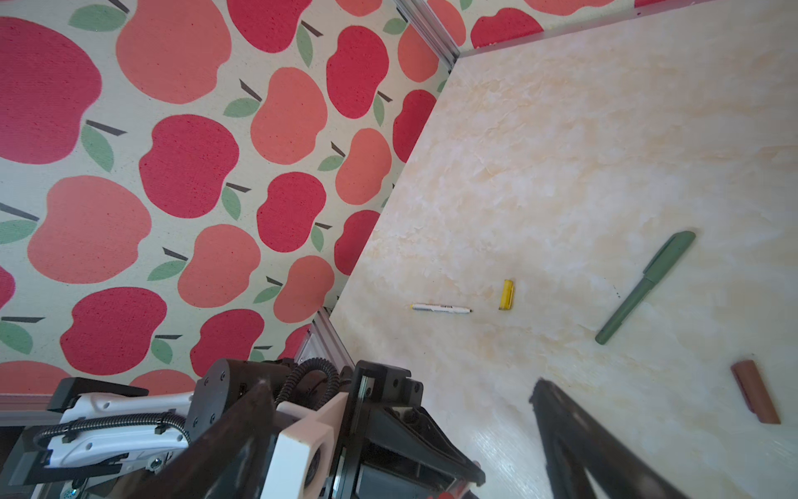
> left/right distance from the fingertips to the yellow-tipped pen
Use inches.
right by 2.6 in
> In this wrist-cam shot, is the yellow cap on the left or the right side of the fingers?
right
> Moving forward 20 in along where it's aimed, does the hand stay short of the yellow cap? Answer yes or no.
no
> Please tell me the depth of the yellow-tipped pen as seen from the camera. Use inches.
18.7 in
